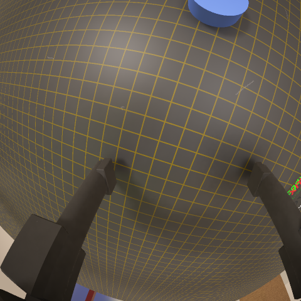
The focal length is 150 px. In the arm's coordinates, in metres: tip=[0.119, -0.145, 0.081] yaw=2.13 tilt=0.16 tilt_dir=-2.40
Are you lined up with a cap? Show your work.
Cap: at (218, 11)
Spot straight below the gripper: (184, 169)
Gap right in the picture ≈ 0.016 m
Gap up in the picture ≈ 0.113 m
Picture right, in the arm's axes = (cos(yaw), sin(yaw)) = (cos(2.13), sin(2.13)) = (-0.531, 0.848)
Picture up, in the arm's axes = (-sin(yaw), cos(yaw)) = (-0.848, -0.531)
Move = gap right · picture right + gap up · picture up = 0.016 · (-0.531, 0.848) + 0.113 · (-0.848, -0.531) = (-0.104, -0.046) m
New position = tip + move = (0.119, -0.145) + (-0.104, -0.046) = (0.015, -0.191) m
Length of the move = √((-0.104)² + (-0.046)²) = 0.114 m
Lined up (within 0.02 m)? 0.114 ≥ 0.02, so no
